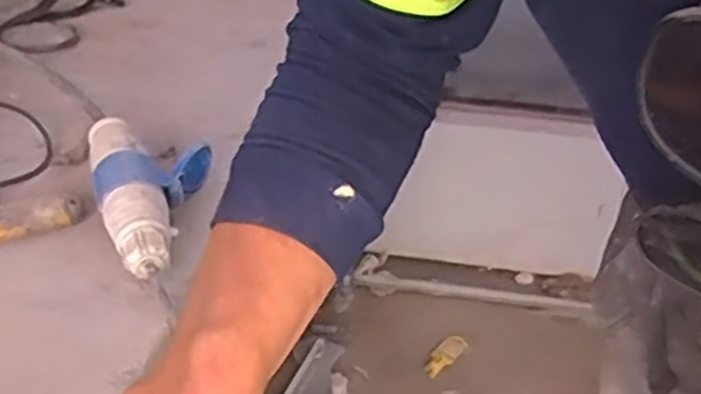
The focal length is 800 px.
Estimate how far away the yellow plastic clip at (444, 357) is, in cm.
163.6
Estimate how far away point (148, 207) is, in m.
0.632
